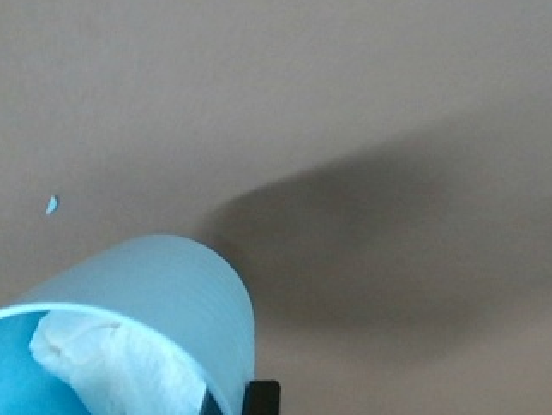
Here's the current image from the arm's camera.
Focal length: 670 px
Point (347,215) is how far from point (174,266) (cm)? Answer: 7.8 cm.
how far away is point (426,78) from the camera in this shot
Use cm. Answer: 21.9 cm.
How much distance lies between point (28,64) and point (426,78), point to point (cm)? Answer: 14.3 cm.
For this image, is point (347,215) less than 40 cm away from the camera? Reply YES or NO. Answer: YES.
Checking: how far is point (271,376) from my camera right now (cm)? Answer: 26.4 cm.
